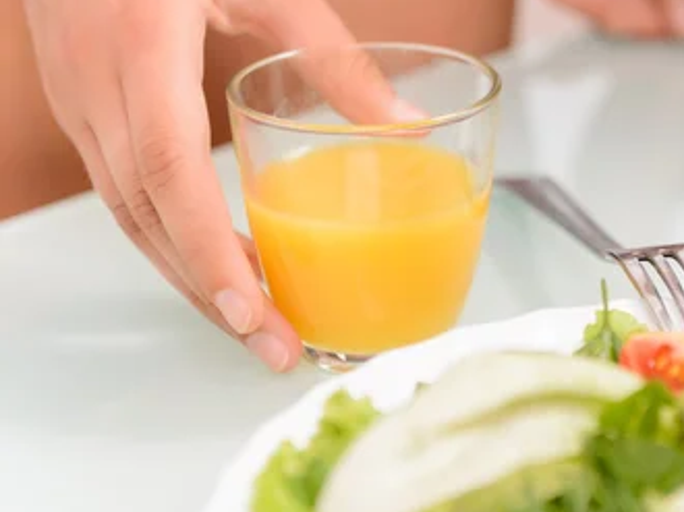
How far does the drinking glass at <365, 189> sit from the metal fork at <647, 262>? [centimetres] Just the number.
8.7
Distance between the spot at pixel <587, 276> and the spot at pixel <88, 332> please
[centimetres] Just the number.
16.8
Straight-line distance, the spot at pixel <316, 54> to the spot at pixel <430, 411>? [centimetres] Just the number.
21.1
Check which of the spot at pixel <88, 332> and the spot at pixel <430, 411> is farther from the camera.
spot at pixel <88, 332>
What depth would a depth sensor at the camera report for the metal fork? [centimetres] Just the number.
70.1
How far back from the lens is the drinking glass at <365, 189>? [centimetres] Just the number.
70.0
